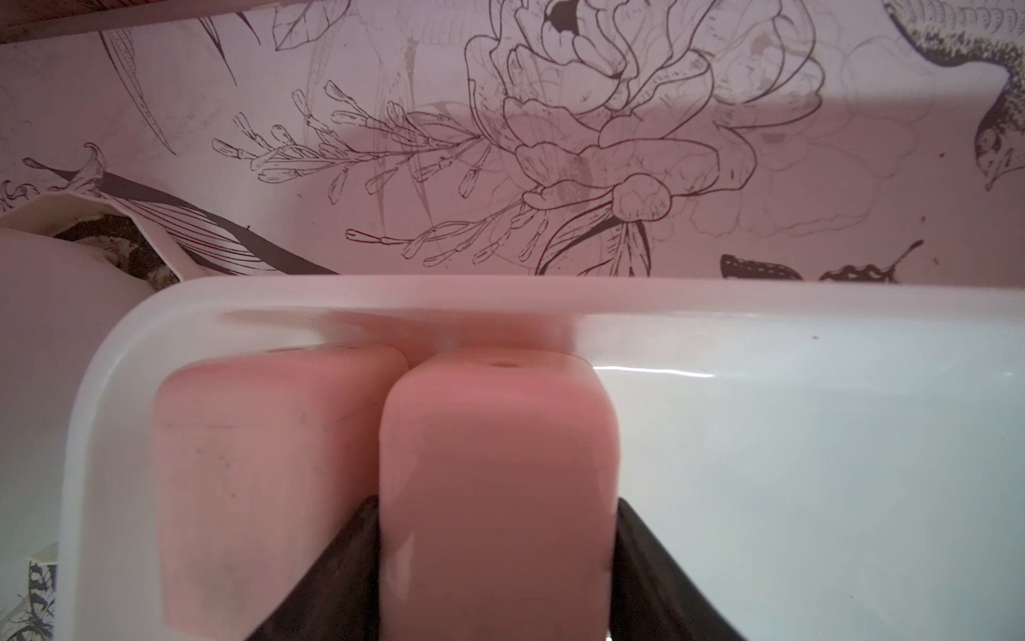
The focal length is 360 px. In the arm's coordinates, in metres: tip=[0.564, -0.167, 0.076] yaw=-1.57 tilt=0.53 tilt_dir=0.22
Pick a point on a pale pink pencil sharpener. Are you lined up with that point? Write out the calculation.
Pale pink pencil sharpener: pixel (499, 443)
Where the gripper would land: (495, 516)
Error right in the image ≈ 0.004 m
Error up in the image ≈ 0.025 m
Image right, in the arm's axes = (cos(yaw), sin(yaw)) = (cos(-1.57), sin(-1.57)) = (0.001, -1.000)
Image up, in the arm's axes = (-sin(yaw), cos(yaw)) = (1.000, 0.001)
Move = error right × image right + error up × image up = 0.004 × (0.001, -1.000) + 0.025 × (1.000, 0.001) = (0.025, -0.004) m
Goal = tip + move = (0.564, -0.167) + (0.025, -0.004) = (0.589, -0.171) m
Length of the move = √(0.025² + (-0.004)²) = 0.025 m
Lined up (within 0.02 m)? 0.025 ≥ 0.02, so no
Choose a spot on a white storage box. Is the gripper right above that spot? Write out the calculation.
White storage box: pixel (387, 295)
Where the gripper would land: (495, 516)
Error right in the image ≈ -0.025 m
Error up in the image ≈ 0.054 m
Image right, in the arm's axes = (cos(yaw), sin(yaw)) = (cos(-1.57), sin(-1.57)) = (0.001, -1.000)
Image up, in the arm's axes = (-sin(yaw), cos(yaw)) = (1.000, 0.001)
Move = error right × image right + error up × image up = -0.025 × (0.001, -1.000) + 0.054 × (1.000, 0.001) = (0.054, 0.025) m
Goal = tip + move = (0.564, -0.167) + (0.054, 0.025) = (0.618, -0.142) m
Length of the move = √(0.054² + 0.025²) = 0.060 m
Lined up (within 0.02 m)? 0.060 ≥ 0.02, so no
